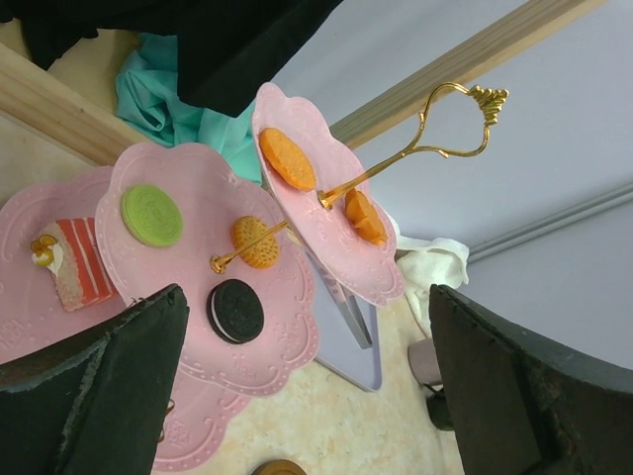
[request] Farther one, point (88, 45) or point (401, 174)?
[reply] Point (401, 174)
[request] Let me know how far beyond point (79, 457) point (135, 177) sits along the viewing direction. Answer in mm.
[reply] 207 millimeters
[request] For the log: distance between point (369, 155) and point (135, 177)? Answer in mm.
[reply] 527 millimeters
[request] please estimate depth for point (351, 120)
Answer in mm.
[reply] 543 millimeters
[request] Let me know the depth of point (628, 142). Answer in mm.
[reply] 797 millimeters
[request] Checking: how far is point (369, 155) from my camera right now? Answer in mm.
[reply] 755 millimeters
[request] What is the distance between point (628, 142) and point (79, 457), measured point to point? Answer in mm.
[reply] 976 millimeters
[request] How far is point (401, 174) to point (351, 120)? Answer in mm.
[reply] 289 millimeters
